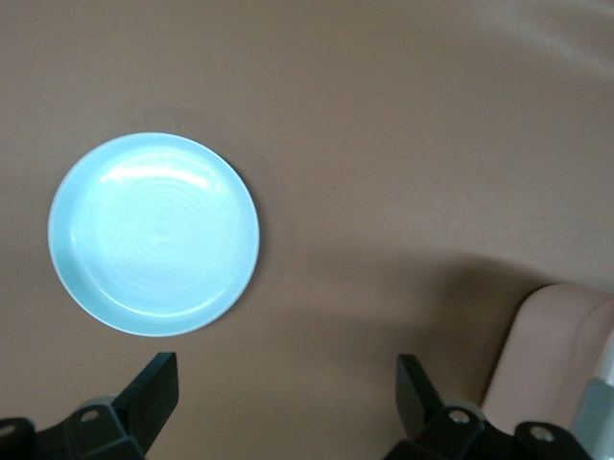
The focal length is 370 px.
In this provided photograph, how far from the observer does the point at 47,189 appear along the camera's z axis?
0.341 meters

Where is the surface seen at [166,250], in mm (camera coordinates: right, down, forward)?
(-135, 16, 350)

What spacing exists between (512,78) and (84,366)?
0.511m

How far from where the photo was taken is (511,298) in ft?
1.283

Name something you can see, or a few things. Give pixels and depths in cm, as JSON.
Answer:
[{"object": "blue plate", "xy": [153, 236], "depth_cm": 34.8}]

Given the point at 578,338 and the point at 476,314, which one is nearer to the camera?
the point at 578,338

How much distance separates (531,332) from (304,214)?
244 millimetres

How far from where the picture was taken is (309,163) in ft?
1.187

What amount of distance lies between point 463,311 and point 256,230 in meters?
0.230

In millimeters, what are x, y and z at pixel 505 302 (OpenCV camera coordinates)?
(206, 72, 391)

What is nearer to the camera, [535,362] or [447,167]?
[535,362]

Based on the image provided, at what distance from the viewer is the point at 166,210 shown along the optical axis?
347 millimetres

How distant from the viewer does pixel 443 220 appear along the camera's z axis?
14.90 inches

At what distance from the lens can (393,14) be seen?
0.360 meters

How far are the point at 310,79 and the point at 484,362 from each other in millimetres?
343

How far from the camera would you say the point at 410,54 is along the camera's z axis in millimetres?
364

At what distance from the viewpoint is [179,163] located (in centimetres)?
34.2

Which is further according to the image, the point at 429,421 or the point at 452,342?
the point at 452,342
